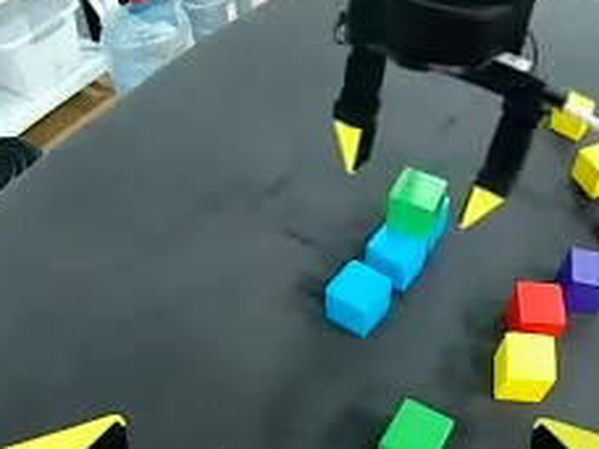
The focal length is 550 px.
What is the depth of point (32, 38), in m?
1.432
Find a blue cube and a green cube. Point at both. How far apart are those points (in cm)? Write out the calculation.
Blue cube: pixel (358, 298), depth ≈ 32.8 cm
Green cube: pixel (416, 437), depth ≈ 26.9 cm
Difference in the image plane ≈ 7.2 cm
Depth difference = 32.8 - 26.9 = 5.9 cm
Total distance = sqrt(difference in the image plane^2 + depth difference^2) = sqrt(7.2^2 + 5.9^2) = 9.3 cm
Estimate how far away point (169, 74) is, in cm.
55.2
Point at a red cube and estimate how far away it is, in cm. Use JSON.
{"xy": [539, 303], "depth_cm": 32.2}
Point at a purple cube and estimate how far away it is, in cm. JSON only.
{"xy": [584, 277], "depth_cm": 33.2}
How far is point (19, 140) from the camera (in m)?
1.081
